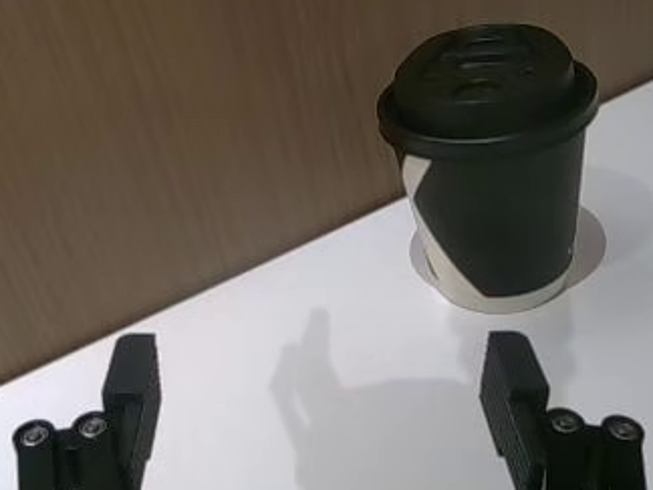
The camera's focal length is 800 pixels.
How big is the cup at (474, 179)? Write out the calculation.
Actual size ≈ 12.5 cm
Endpoints: (454, 302), (500, 24)
Size in pixels = √((500 − 454)² + (302 − 24)²) = 282 px
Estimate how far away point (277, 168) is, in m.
0.42
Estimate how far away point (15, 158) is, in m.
0.35
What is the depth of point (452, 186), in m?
0.31
